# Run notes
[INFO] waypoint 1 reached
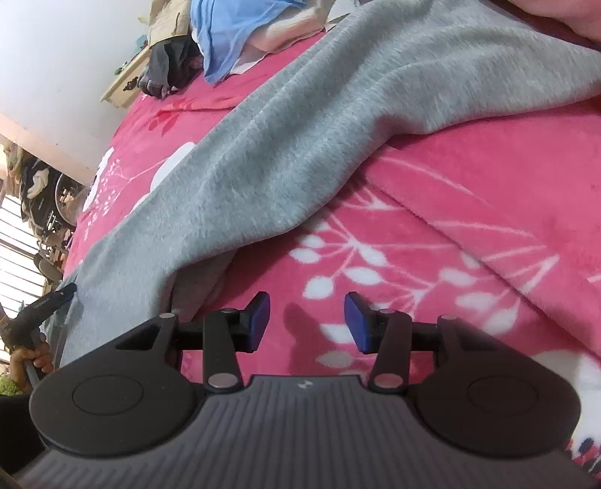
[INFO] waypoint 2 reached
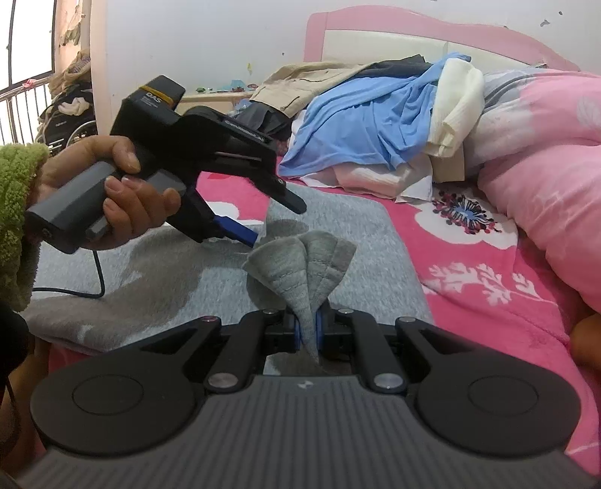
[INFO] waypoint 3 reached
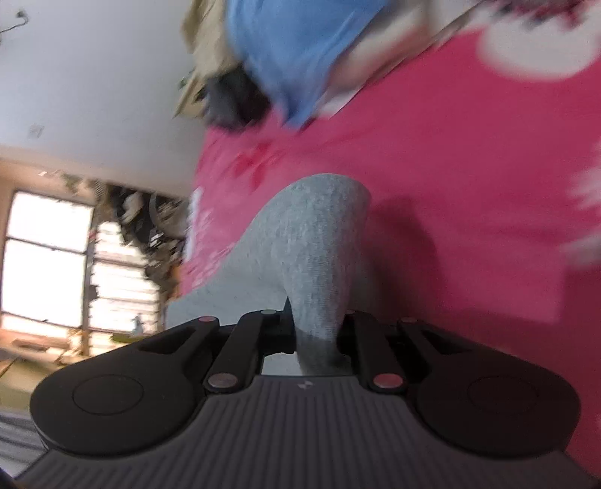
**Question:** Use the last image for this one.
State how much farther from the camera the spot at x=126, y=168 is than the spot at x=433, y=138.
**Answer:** Estimated 115.4 centimetres.

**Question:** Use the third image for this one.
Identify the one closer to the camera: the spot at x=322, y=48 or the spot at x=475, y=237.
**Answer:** Should be the spot at x=475, y=237.

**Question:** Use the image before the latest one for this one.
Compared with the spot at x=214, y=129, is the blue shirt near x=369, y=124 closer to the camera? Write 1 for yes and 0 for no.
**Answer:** 0

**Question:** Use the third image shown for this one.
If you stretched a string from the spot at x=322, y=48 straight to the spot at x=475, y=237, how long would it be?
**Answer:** Around 20.5 centimetres, point to point.

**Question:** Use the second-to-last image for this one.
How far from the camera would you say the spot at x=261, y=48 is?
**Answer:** 125.4 centimetres.

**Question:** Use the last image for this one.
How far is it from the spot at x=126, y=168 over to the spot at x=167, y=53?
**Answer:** About 69.4 centimetres, straight-line.

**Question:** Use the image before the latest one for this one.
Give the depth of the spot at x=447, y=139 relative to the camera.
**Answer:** It's 35.7 centimetres away.

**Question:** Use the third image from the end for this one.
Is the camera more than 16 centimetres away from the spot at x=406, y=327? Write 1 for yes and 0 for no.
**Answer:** 0

